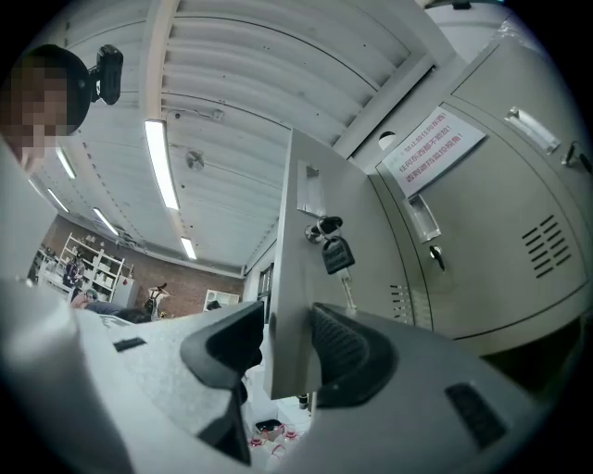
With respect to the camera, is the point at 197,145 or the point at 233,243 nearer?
the point at 197,145

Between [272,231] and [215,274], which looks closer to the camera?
[272,231]

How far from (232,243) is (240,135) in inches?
97.04

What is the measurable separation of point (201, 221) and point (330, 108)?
264.8 cm

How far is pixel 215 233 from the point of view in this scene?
2791 mm

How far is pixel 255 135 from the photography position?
1.173 metres

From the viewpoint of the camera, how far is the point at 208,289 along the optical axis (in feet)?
12.957

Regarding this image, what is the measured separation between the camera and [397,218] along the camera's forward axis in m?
0.255

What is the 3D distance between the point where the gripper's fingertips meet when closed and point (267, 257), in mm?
2999

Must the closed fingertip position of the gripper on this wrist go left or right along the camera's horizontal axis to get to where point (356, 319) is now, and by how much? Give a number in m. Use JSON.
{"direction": "right", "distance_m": 0.043}

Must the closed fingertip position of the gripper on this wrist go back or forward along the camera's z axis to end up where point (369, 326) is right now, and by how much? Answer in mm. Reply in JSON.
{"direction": "back", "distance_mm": 51}

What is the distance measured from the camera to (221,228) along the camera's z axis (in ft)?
8.586

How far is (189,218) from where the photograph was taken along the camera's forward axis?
2.372 metres

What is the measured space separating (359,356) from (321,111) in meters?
1.494

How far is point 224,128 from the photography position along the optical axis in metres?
1.089

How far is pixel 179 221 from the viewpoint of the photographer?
244.4 centimetres

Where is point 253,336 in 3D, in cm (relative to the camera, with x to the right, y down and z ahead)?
(-2.3, 6.6, 8.1)

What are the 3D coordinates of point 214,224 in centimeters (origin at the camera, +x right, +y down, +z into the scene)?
(-141.6, -24.4, 251.0)

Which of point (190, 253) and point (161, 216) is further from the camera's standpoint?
point (190, 253)

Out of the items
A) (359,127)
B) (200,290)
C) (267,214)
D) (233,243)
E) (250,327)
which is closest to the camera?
(250,327)

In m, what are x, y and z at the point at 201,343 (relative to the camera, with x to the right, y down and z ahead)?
(-0.034, 0.042, 0.042)

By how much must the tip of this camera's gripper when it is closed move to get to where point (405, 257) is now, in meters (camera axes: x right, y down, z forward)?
(0.230, -0.013, 0.115)

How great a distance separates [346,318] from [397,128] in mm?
1280

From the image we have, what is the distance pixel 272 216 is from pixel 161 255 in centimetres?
402.7

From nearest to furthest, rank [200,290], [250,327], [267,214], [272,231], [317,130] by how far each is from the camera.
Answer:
[250,327] < [317,130] < [267,214] < [272,231] < [200,290]

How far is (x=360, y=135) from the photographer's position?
961 millimetres

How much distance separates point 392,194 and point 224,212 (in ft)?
7.704
